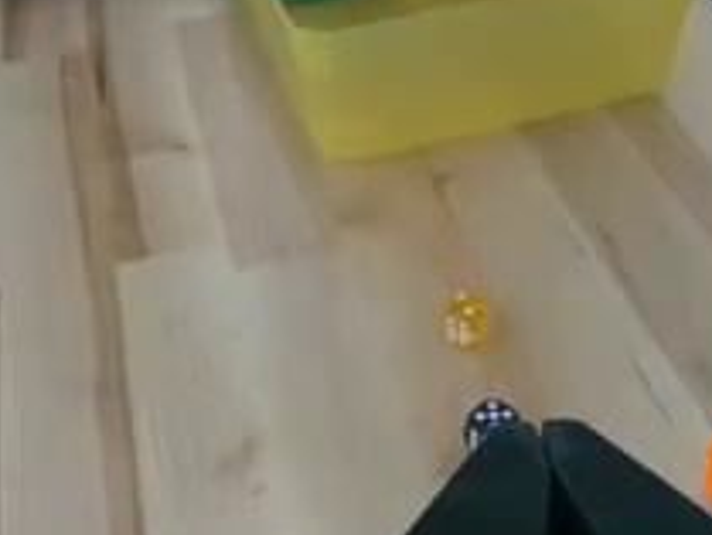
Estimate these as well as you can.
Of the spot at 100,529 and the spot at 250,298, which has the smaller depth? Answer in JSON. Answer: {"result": "spot at 100,529"}
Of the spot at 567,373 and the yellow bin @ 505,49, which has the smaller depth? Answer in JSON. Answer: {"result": "spot at 567,373"}
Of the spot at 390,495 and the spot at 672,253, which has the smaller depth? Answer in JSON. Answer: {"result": "spot at 390,495"}
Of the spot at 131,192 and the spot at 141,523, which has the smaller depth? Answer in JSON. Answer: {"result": "spot at 141,523"}
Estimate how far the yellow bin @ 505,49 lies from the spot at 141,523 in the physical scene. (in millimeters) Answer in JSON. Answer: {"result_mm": 243}
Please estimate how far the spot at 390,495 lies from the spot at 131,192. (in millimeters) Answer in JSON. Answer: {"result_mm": 200}
